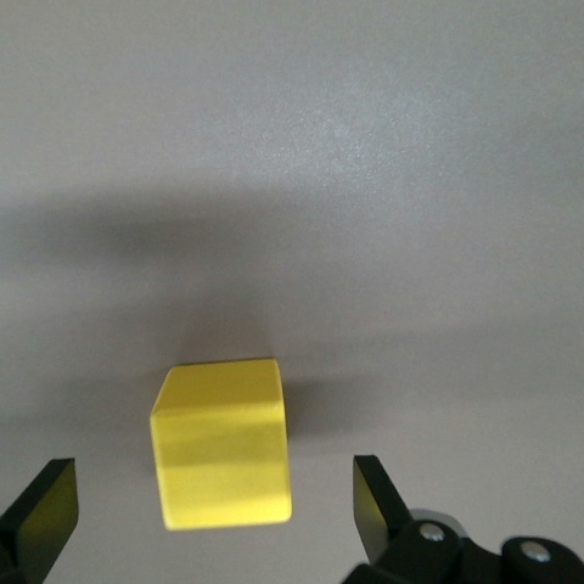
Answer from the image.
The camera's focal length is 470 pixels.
Query: Say the move that gets the fingers lined up with the block.
Result: right: 0 mm; up: 15 mm
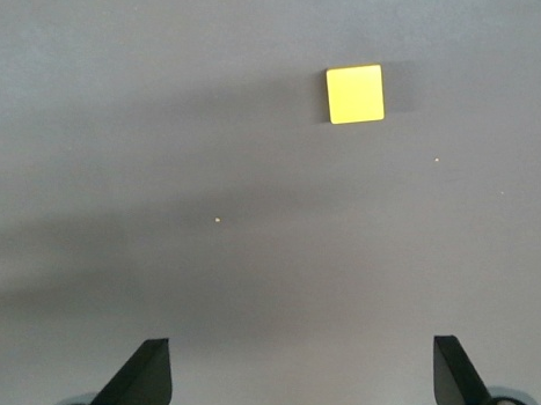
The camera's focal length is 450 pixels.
Query: Say the move that gets the fingers lined up with the yellow block.
[A] right: 35 mm; up: 117 mm
[B] right: 35 mm; down: 117 mm
[C] left: 35 mm; up: 117 mm
[D] left: 35 mm; down: 117 mm
Result: [A] right: 35 mm; up: 117 mm
